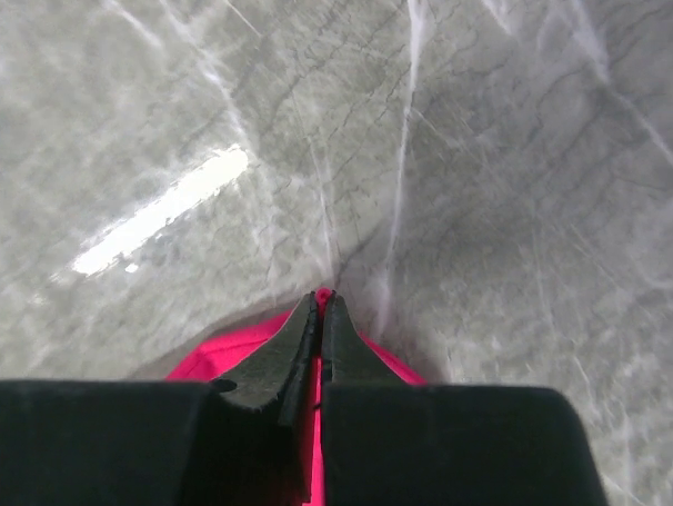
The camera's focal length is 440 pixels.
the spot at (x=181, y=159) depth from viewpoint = 151 mm
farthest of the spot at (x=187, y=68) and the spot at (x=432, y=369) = The spot at (x=432, y=369)
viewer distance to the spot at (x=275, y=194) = 153 mm
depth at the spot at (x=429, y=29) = 132 mm
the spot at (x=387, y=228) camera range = 155 mm
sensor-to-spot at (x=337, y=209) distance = 154 mm
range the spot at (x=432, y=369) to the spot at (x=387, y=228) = 62 mm
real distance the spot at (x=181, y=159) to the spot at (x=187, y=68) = 30 mm
